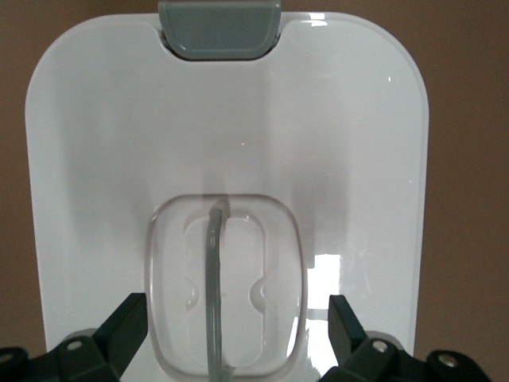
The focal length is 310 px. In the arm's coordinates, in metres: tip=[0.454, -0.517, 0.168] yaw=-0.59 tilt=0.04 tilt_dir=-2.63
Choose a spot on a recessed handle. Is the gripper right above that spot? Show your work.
Recessed handle: pixel (217, 294)
Spot straight below the gripper: (240, 291)
Error right in the image: about -0.015 m
Error up in the image: about -0.003 m
Image right, in the arm's axes = (cos(yaw), sin(yaw)) = (cos(-0.59), sin(-0.59)) = (0.831, -0.556)
Image up, in the arm's axes = (-sin(yaw), cos(yaw)) = (0.556, 0.831)
Move = error right * image right + error up * image up = -0.015 * (0.831, -0.556) + (-0.003) * (0.556, 0.831) = (-0.014, 0.006) m
Goal = tip + move = (0.454, -0.517) + (-0.014, 0.006) = (0.440, -0.511) m
Length of the move = sqrt((-0.014)^2 + 0.006^2) = 0.015 m
Lined up (within 0.02 m)? 0.015 < 0.02, so yes
